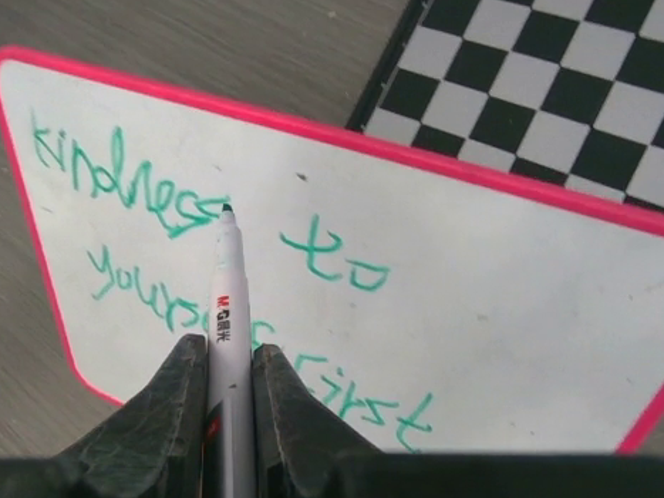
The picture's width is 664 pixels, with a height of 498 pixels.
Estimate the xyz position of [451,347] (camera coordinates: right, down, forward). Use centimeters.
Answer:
(5.2, 4.4, 28.2)

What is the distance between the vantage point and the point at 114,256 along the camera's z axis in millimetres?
354

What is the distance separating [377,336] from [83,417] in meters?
0.31

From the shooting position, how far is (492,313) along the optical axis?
26.1 cm

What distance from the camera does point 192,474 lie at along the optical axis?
0.09 m

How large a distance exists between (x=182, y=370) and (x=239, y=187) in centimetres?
17.6

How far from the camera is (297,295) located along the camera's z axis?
306mm

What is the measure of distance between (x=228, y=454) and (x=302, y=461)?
32 millimetres

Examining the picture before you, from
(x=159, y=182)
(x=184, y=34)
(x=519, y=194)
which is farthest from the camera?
(x=184, y=34)

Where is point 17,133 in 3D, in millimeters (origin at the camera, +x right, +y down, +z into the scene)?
(-176, -66, 327)

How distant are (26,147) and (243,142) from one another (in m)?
0.15

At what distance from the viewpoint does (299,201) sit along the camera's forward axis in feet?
0.89

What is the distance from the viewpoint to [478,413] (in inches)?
11.78

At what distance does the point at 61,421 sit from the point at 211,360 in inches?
17.01

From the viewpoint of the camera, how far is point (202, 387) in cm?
11.4

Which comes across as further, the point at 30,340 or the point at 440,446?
the point at 30,340

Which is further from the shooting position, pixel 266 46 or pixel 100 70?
pixel 266 46

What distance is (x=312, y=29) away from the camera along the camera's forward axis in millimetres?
531

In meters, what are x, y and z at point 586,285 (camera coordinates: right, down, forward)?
(0.091, 0.014, 0.237)

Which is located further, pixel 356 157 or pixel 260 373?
pixel 356 157

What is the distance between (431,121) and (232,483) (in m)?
0.41

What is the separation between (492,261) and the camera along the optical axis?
0.25m

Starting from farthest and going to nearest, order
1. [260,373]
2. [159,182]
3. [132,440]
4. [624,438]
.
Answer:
[159,182] > [624,438] > [260,373] > [132,440]
